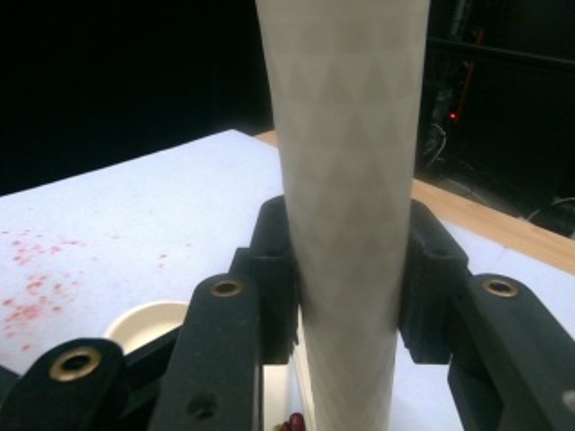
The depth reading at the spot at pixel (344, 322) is 8.0 cm.
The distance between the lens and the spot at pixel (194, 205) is 39.5 cm.
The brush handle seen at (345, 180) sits 6.3 cm from the camera.
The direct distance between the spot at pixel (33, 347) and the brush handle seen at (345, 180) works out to 26.5 cm.
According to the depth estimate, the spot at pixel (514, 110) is 156.0 cm from the camera.
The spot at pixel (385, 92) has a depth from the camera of 5.6 cm.
